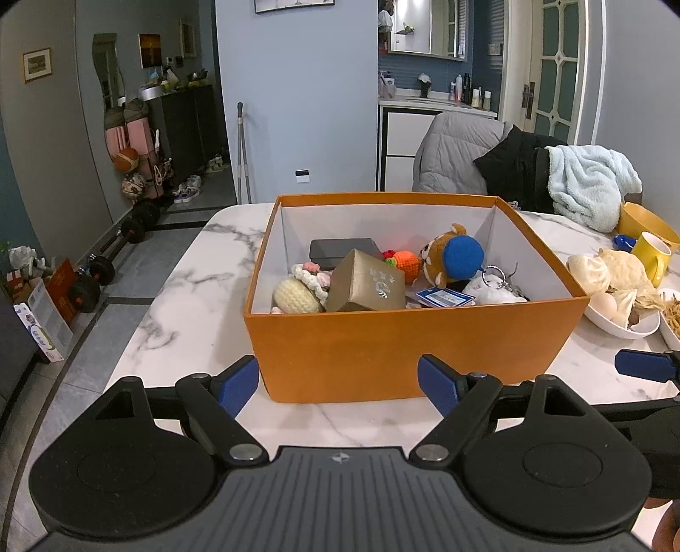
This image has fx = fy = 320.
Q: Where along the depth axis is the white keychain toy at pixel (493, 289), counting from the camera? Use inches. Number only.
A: 11.8
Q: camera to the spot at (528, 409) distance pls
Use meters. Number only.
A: 0.070
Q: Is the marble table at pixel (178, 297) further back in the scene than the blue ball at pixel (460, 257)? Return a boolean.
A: true
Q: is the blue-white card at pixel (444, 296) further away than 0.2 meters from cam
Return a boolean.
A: true
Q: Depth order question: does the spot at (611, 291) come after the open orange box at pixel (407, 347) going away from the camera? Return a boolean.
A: true
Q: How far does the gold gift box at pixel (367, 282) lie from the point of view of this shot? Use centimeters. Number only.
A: 26.5
